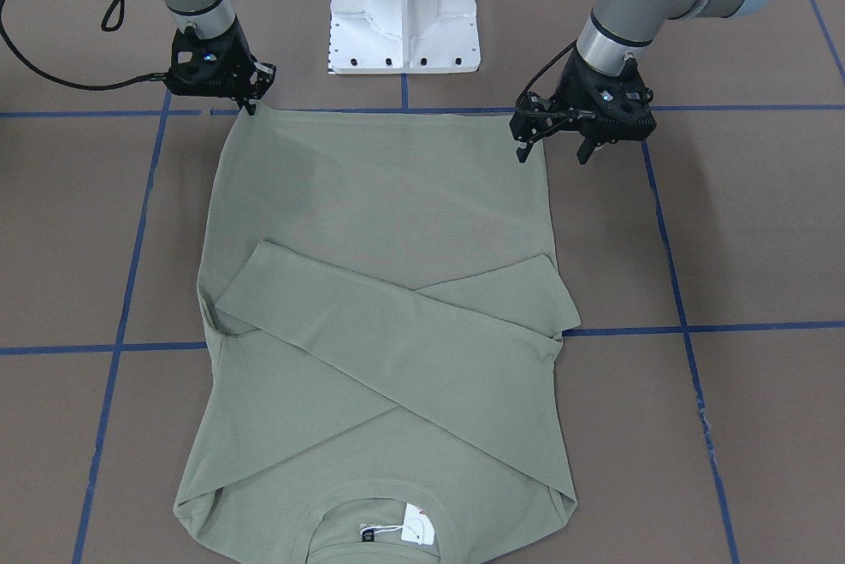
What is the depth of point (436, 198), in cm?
92.6
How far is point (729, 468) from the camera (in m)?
0.781
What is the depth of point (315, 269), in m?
0.866
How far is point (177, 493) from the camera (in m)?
0.733
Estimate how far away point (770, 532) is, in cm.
75.1
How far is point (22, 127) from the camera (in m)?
0.961
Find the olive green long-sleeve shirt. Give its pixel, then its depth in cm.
(386, 320), 83.9 cm
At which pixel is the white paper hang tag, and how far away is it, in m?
(417, 528), 0.727 m
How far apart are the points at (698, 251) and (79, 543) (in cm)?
92.9
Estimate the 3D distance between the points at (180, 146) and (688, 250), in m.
0.824
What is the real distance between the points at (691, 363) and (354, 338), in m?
0.480
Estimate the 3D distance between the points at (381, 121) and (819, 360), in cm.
75.5
